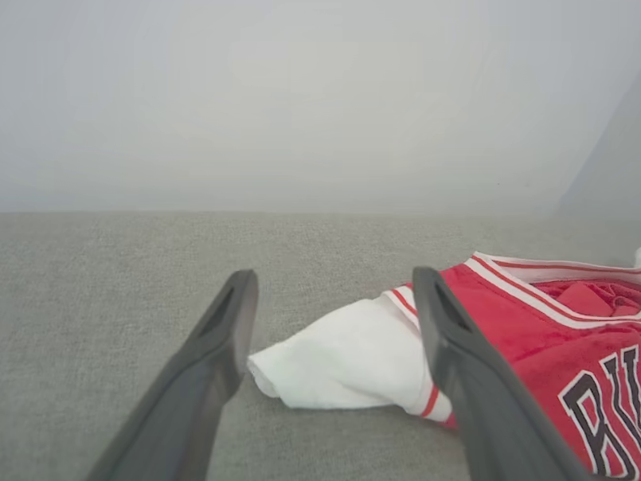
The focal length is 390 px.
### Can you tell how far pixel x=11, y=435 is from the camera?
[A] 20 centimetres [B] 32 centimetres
[A] 20 centimetres

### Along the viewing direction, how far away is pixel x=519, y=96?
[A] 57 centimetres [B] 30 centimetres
[A] 57 centimetres

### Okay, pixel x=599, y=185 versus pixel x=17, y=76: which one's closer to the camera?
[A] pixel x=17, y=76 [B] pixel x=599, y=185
[A] pixel x=17, y=76

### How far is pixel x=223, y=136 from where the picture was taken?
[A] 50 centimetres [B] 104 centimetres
[A] 50 centimetres

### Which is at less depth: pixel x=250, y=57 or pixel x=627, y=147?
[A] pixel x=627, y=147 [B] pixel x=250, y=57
[B] pixel x=250, y=57

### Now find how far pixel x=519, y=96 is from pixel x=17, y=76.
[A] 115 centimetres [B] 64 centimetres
[B] 64 centimetres

